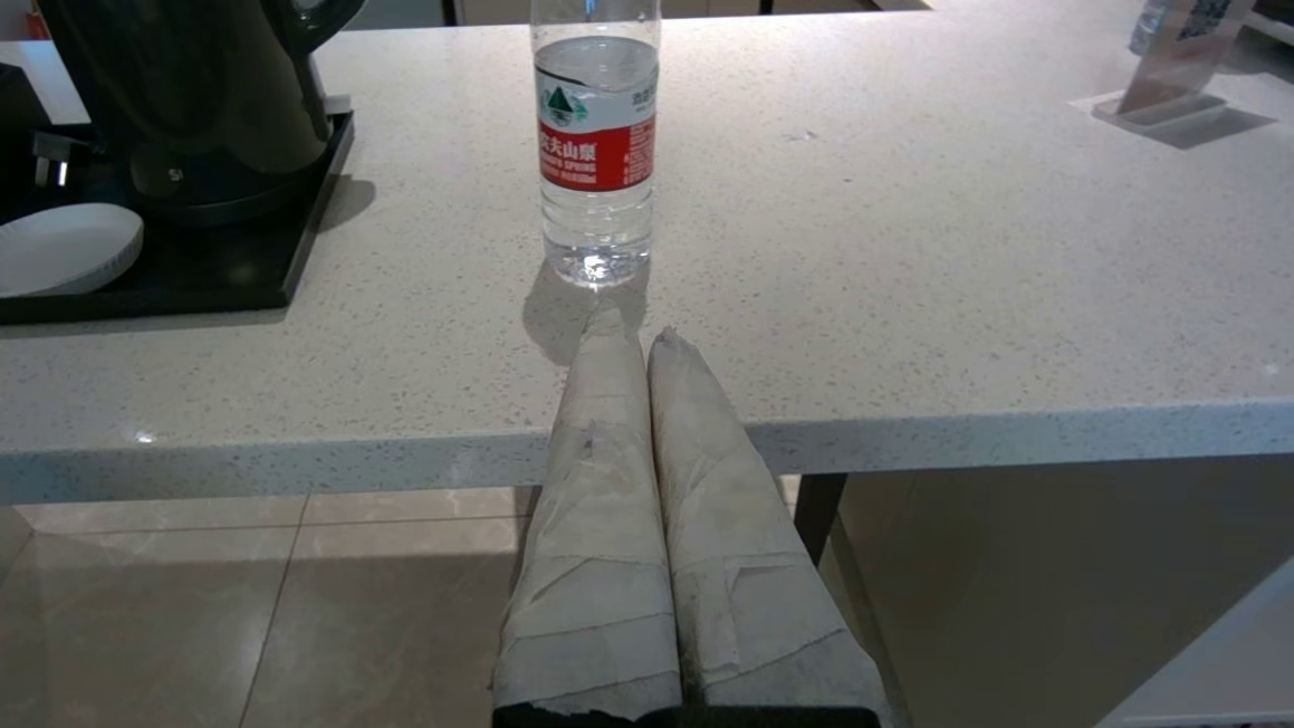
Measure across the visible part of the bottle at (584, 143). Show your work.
True size ~ 5.5 cm
Opposite edges: (538, 143), (653, 143)
Apparent size = 653 - 538 = 115 px
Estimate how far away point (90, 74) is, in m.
0.40
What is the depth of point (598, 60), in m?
0.32
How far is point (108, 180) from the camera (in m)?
0.49
